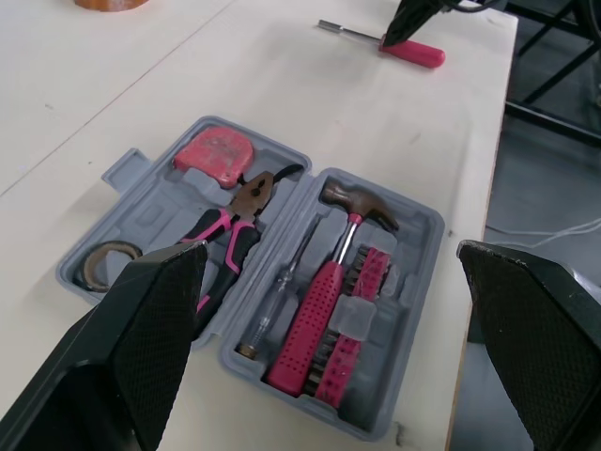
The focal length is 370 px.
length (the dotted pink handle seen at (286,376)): 10.2 centimeters.
